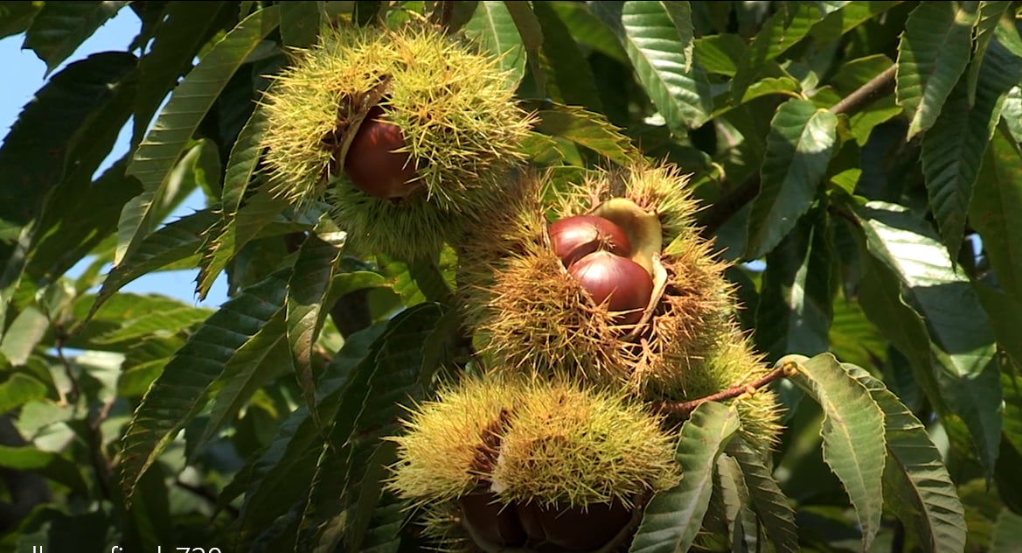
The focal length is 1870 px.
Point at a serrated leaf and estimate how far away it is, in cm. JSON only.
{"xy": [943, 320], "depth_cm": 63.9}
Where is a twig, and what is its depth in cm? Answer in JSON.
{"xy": [752, 182], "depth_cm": 70.9}
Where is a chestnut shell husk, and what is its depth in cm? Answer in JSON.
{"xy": [591, 334], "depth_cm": 52.3}
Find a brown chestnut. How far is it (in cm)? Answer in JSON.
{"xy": [379, 158], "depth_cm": 53.5}
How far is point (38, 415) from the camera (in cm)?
89.5
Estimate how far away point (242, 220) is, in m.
0.57
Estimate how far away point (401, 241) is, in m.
0.55
